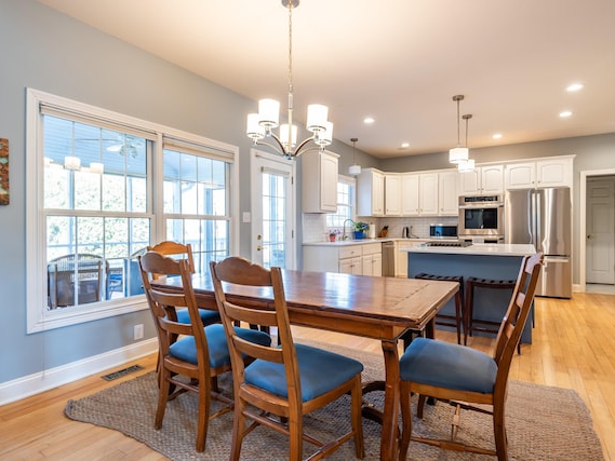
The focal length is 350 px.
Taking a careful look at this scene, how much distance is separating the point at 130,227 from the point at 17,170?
0.88 meters

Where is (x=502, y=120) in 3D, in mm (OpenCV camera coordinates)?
(2726, -1543, 4810)

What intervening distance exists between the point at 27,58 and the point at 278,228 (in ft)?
9.55

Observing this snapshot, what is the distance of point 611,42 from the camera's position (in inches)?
110

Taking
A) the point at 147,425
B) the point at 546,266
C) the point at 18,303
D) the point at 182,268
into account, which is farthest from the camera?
the point at 546,266

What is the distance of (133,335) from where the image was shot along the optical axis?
3027 mm

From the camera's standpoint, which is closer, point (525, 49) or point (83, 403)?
point (83, 403)

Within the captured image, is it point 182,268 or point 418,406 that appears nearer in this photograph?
point 182,268

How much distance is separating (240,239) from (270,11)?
2.27 m

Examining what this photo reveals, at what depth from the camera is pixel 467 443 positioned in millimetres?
1771

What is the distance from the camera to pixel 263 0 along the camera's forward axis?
2.36 metres

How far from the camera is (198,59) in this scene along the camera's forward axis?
10.5 feet

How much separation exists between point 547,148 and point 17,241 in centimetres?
717

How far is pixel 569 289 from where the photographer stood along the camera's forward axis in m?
5.19

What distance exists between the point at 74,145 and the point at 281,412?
2508 mm

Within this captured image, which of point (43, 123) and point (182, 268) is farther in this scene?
point (43, 123)

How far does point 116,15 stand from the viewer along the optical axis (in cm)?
256

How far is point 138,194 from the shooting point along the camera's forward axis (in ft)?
10.2

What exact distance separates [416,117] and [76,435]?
4.74m

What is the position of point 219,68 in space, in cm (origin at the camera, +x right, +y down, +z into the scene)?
(-83, -155, 336)

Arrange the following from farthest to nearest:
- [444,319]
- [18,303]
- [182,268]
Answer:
[444,319] → [18,303] → [182,268]

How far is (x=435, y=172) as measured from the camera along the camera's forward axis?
660cm

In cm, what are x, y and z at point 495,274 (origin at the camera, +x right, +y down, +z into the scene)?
(189, 44, 345)
